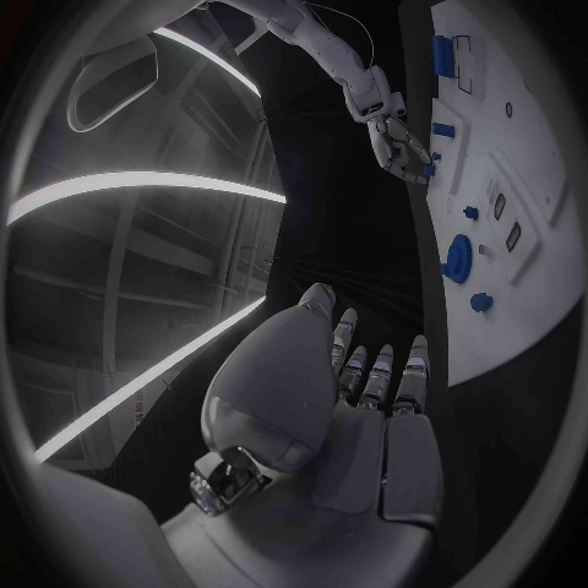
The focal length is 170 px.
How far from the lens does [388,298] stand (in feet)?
3.42

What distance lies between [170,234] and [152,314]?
3.099 ft

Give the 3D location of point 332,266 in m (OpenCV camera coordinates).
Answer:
(0.305, -0.198, 1.401)

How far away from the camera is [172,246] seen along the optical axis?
176.8 centimetres

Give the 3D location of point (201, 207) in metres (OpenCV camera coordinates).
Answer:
(-1.486, -1.088, 2.192)

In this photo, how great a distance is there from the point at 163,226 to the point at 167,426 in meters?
2.08

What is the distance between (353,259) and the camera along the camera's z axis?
4.339 feet

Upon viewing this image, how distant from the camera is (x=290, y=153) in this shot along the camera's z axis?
1.35 metres

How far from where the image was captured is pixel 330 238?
55.69 inches

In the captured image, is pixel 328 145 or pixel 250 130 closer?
pixel 328 145

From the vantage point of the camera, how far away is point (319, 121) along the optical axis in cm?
103.2

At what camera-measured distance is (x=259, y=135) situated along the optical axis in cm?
291.3

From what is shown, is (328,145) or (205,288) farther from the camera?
(205,288)

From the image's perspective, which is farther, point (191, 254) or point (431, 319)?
point (191, 254)

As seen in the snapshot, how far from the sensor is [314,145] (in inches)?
46.10

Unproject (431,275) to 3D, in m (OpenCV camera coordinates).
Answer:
(0.287, -0.034, 0.283)

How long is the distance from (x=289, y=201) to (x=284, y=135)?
538 millimetres

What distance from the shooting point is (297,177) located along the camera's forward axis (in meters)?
1.44

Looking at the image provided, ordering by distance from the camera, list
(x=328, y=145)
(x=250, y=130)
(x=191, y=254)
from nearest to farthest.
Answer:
(x=328, y=145)
(x=191, y=254)
(x=250, y=130)

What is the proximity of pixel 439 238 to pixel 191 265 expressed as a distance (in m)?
2.51

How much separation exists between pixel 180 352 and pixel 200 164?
7.523 ft

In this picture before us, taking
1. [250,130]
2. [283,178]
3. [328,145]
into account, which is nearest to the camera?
[328,145]

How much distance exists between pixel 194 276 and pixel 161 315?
0.70 meters
